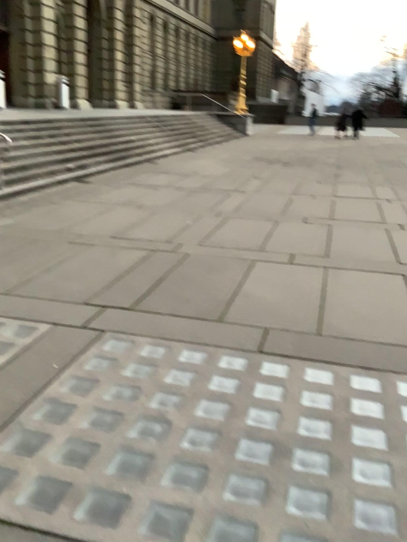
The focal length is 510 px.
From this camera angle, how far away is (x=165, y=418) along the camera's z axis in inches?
105

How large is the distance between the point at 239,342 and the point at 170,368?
0.58 meters

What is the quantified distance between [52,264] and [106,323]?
147cm

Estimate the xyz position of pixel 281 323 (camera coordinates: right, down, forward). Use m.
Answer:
(0.59, 0.40, 3.85)

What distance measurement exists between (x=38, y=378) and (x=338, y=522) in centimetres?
181

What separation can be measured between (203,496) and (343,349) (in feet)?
5.33

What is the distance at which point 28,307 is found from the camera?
400 cm

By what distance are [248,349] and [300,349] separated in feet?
1.17

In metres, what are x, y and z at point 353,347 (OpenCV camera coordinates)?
(1.01, 0.52, 3.46)

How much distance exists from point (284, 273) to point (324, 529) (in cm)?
303

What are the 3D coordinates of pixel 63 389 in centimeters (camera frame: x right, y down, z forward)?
(-79, 67, 287)

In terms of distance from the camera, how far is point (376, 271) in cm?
494

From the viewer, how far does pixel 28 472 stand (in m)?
2.25

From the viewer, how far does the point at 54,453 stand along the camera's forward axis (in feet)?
7.80

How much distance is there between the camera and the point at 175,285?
14.9ft

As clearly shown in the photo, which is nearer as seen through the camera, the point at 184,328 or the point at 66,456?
the point at 66,456

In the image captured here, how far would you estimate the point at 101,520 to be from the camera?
2.02 metres

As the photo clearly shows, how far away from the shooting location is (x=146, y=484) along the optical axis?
221 centimetres

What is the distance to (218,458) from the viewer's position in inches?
93.6
